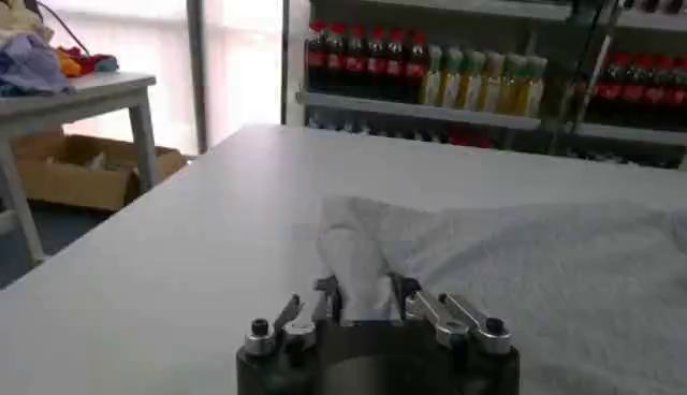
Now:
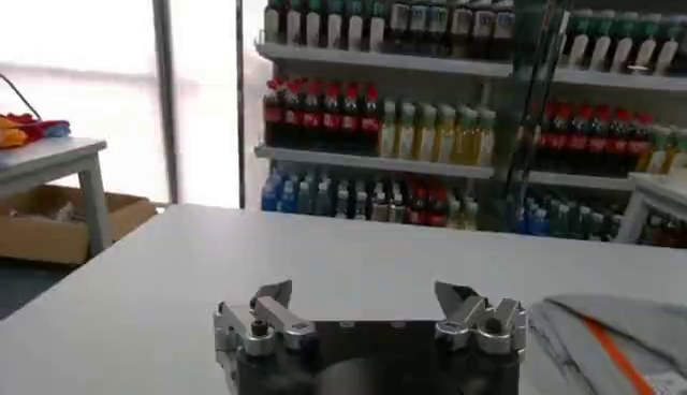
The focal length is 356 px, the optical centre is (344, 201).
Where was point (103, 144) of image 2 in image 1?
[153, 79]
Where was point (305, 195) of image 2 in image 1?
hidden
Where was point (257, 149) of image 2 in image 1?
[298, 95]
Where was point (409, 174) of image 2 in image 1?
[451, 125]
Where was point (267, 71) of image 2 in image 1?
[306, 12]
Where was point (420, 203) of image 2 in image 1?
hidden
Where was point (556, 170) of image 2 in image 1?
[606, 122]
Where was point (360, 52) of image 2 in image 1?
out of view
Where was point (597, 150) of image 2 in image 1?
[653, 101]
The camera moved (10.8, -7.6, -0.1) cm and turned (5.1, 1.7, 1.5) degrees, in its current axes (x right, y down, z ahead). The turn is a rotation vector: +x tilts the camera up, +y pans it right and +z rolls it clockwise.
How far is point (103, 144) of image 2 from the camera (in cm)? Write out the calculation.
Same point in image 1: (153, 79)
Lens distortion: small
Corrected for the turn = (153, 79) rotated by (-5.1, -1.7, -1.5) degrees = (142, 117)
Parallax in x = 142 - 103 = 39 px
Pixels from centre = 142 - 344 = -202 px
Depth = (focal length · move right - pixels from centre · move ahead) / parallax = (356 · 10.8 - (-202) · (-0.1)) / 39 = (3844.8 - 20.2) / 39 = 3824.6 / 39 = 98.1 cm
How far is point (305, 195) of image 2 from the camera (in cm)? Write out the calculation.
Same point in image 1: hidden, so can't triangulate
Estimated depth ≈ 136.3 cm
